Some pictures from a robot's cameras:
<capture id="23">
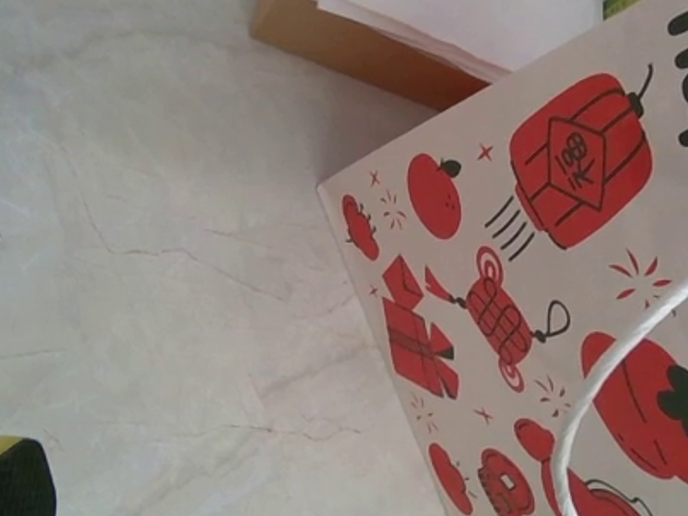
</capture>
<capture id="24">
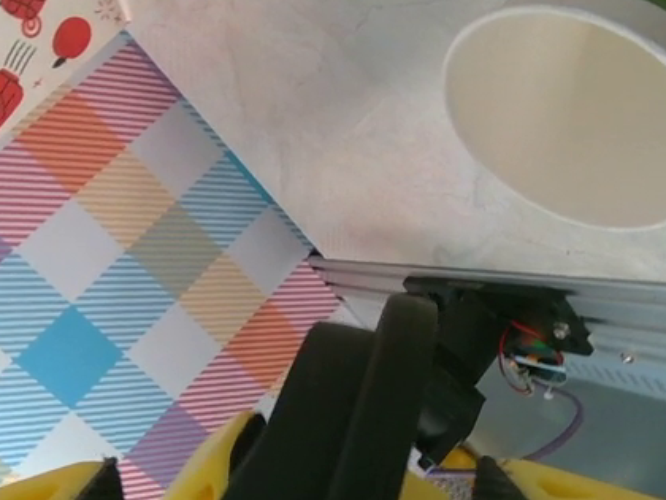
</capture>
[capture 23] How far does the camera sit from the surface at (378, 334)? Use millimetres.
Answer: The surface at (378, 334) sits about 380 millimetres away.
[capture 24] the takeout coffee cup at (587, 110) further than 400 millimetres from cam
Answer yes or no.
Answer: no
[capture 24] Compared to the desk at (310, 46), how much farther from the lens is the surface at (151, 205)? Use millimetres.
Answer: Looks like 278 millimetres.
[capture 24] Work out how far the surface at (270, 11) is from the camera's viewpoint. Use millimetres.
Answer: Depth: 457 millimetres.
